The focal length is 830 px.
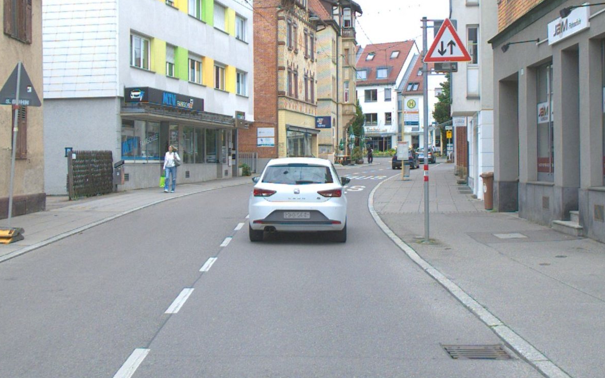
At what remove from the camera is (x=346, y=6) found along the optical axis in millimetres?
76720

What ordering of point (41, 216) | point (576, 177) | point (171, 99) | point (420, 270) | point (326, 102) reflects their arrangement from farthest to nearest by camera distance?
point (326, 102), point (171, 99), point (41, 216), point (576, 177), point (420, 270)

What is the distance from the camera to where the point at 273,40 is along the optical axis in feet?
184

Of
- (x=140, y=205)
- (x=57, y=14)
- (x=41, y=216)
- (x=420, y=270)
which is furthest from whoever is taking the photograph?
(x=57, y=14)

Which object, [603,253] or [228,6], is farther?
[228,6]

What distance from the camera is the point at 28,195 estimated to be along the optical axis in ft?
67.1

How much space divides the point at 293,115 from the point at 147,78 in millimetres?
25075

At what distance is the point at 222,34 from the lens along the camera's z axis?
43.5 meters

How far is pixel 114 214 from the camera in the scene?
2094 cm

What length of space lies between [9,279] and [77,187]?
56.4 feet

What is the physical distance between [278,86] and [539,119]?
129ft

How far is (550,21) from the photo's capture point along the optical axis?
16226mm

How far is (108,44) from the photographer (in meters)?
31.2

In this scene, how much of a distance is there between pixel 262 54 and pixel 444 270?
46.6 metres

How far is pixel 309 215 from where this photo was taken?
13.7 metres

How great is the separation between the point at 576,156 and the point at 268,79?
1659 inches

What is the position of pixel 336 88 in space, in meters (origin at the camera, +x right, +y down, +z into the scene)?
(3.06, -8.74, 75.04)

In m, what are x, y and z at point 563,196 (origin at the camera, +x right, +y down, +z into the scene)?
(4.89, 0.12, 15.41)

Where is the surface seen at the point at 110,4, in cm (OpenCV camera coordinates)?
(-729, -668, 3122)

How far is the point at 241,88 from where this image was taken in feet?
156

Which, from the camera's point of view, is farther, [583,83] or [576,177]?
[576,177]

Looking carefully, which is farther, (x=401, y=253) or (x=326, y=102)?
(x=326, y=102)

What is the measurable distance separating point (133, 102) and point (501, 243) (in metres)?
20.9
